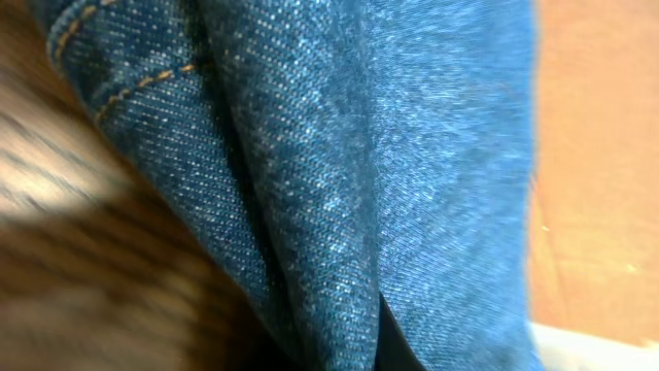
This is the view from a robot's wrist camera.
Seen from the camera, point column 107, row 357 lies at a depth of 87 mm.
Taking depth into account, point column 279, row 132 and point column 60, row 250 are 61 mm apart.
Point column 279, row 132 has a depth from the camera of 70 mm.
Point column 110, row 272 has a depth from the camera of 87 mm.
